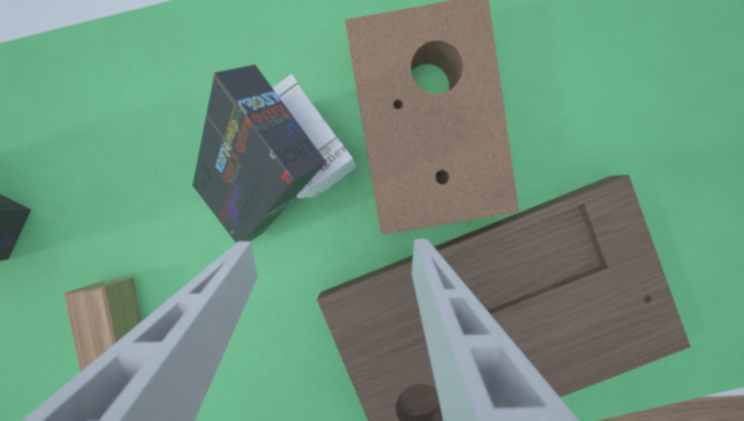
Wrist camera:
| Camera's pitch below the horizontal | 87 degrees |
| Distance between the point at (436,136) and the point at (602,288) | 13.8 centimeters |
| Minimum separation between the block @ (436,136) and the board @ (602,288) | 0.7 centimeters |
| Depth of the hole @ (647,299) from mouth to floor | 0.3 centimeters |
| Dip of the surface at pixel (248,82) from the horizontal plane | 42 degrees |
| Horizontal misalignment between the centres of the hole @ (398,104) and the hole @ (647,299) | 19.0 centimeters |
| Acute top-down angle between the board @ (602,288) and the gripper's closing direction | 22 degrees |
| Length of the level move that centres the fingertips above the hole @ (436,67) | 10.2 centimeters |
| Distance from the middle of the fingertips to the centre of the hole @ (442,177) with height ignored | 6.0 centimeters |
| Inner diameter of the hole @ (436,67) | 2.8 centimeters |
